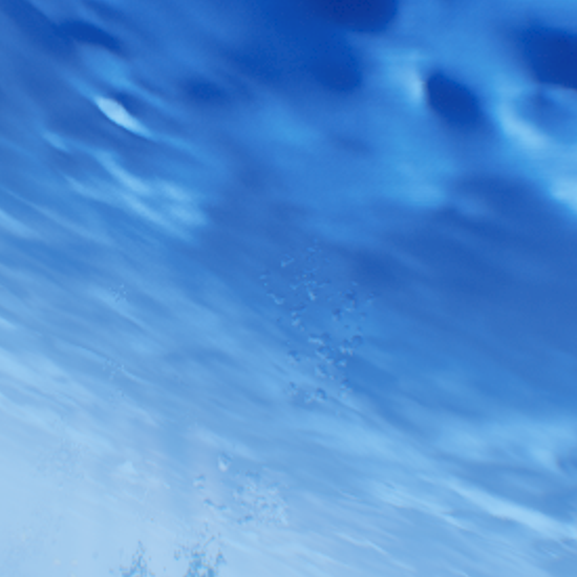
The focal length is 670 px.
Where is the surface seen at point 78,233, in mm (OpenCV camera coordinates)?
(-4721, -1220, 14410)

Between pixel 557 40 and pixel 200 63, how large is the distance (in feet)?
13.9

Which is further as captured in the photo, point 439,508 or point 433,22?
point 439,508

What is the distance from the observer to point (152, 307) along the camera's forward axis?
1653 centimetres

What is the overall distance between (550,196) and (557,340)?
368 centimetres

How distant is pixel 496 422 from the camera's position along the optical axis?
15.9 metres

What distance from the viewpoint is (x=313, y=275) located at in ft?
42.5

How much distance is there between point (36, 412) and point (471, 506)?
65.7ft

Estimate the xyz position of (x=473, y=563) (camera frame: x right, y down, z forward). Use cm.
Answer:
(595, 934, 2615)

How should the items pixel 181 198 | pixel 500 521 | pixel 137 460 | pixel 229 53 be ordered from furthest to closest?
pixel 137 460
pixel 500 521
pixel 181 198
pixel 229 53

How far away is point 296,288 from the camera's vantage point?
13559 mm

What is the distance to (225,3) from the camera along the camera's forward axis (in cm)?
805

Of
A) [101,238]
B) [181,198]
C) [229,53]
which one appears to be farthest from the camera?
[101,238]

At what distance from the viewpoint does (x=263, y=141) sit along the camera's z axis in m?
10.1

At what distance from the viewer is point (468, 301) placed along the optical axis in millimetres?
12193

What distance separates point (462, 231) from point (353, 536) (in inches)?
842

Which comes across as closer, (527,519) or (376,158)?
(376,158)

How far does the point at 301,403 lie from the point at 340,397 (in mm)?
1619

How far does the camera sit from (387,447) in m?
19.4

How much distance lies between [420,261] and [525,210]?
2.07 m

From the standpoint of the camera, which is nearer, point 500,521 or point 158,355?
point 158,355

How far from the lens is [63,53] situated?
9527mm

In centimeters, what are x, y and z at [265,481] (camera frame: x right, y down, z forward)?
(-114, 731, 2693)
